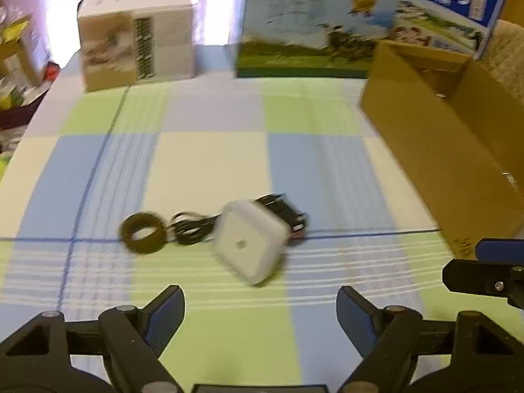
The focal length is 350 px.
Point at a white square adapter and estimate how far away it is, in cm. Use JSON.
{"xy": [249, 241], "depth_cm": 30.6}
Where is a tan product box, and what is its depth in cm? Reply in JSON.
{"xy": [136, 32], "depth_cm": 43.5}
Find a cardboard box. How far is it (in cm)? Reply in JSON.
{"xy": [456, 145], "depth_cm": 34.2}
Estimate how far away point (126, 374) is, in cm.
6.4
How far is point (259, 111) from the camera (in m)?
0.498
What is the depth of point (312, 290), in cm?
32.8
